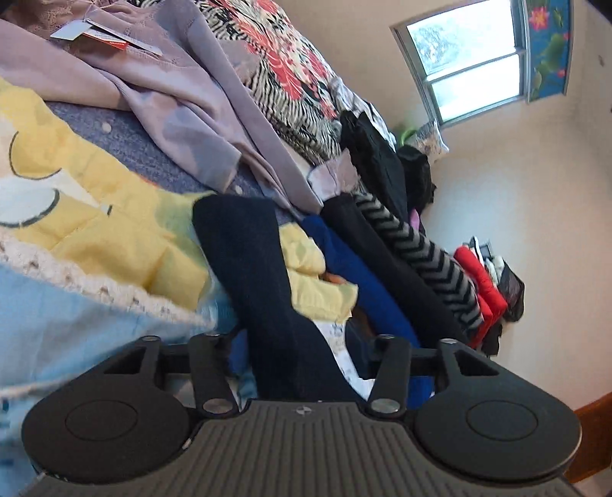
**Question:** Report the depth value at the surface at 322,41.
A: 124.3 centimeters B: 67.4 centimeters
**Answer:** A: 124.3 centimeters

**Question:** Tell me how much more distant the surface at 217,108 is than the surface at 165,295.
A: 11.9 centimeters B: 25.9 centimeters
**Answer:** A: 11.9 centimeters

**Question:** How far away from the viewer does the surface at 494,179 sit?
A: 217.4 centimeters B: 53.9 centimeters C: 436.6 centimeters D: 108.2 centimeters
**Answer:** A: 217.4 centimeters

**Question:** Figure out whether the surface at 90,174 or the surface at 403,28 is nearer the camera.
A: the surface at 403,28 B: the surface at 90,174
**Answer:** B: the surface at 90,174

